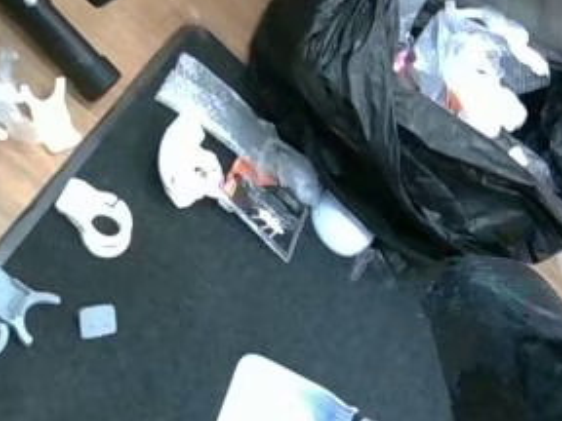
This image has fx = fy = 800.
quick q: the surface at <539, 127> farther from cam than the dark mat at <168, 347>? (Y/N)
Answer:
Y
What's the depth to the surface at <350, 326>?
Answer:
103.3 centimeters
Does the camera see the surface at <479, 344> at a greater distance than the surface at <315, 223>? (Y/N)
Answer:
N
